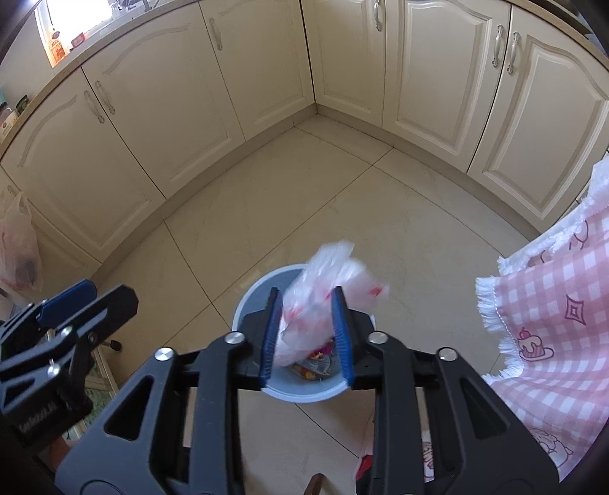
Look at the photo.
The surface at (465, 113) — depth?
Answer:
559 millimeters from the camera.
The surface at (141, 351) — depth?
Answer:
603 millimeters from the camera.
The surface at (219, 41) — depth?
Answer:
577 millimeters from the camera.
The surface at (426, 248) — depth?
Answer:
683 millimeters from the camera.
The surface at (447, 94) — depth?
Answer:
562 millimeters from the camera.
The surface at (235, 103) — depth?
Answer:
811 millimeters from the camera.
